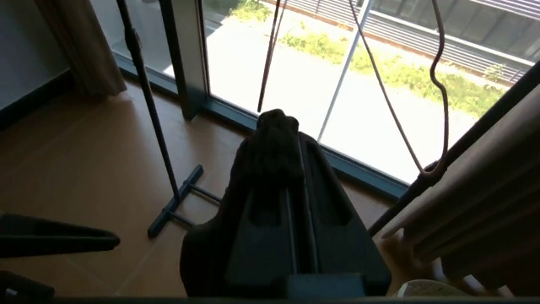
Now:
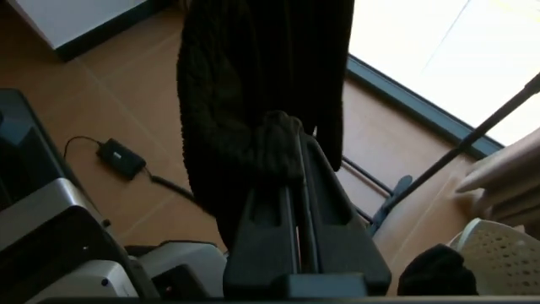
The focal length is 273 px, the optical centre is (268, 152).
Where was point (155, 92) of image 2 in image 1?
[60, 194]
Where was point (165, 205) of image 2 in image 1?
out of view
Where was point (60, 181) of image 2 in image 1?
out of view
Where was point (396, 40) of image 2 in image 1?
[303, 107]
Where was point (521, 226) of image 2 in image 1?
[439, 259]
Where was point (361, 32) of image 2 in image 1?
[270, 101]
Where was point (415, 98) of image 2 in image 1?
[330, 154]
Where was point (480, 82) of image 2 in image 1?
[378, 137]
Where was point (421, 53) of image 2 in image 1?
[326, 117]
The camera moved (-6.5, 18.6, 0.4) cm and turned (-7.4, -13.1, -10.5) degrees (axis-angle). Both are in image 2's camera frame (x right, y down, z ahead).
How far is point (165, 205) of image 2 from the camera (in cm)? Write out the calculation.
Match in image 1: out of view, so can't triangulate
Depth ~ 113.5 cm
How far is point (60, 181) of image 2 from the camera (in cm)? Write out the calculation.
Match in image 1: out of view, so can't triangulate
Depth ~ 35.5 cm
